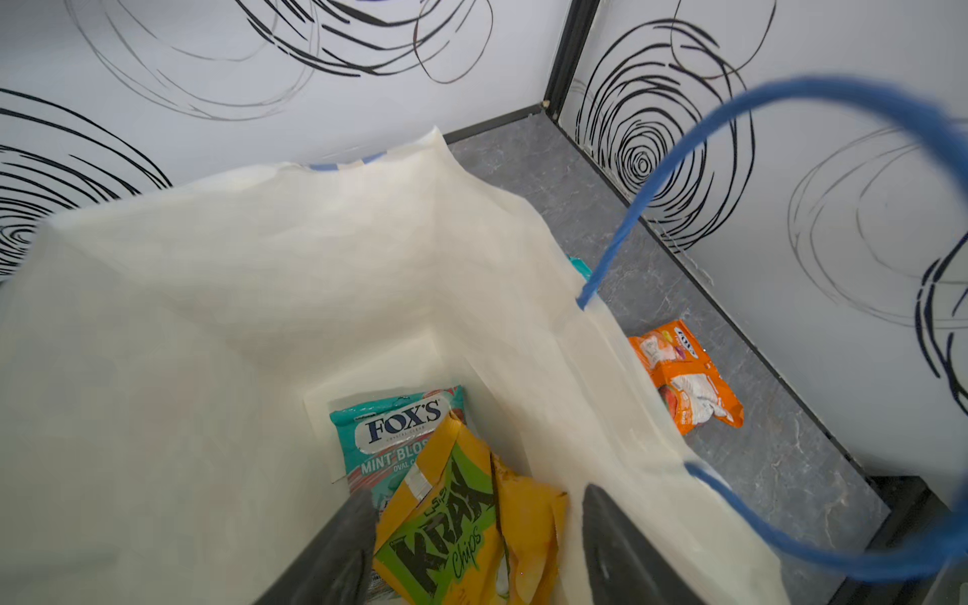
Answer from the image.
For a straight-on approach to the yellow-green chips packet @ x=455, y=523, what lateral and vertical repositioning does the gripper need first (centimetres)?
Left 1.9 cm, down 19.2 cm
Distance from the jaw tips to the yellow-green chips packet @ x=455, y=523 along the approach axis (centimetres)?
11.7 cm
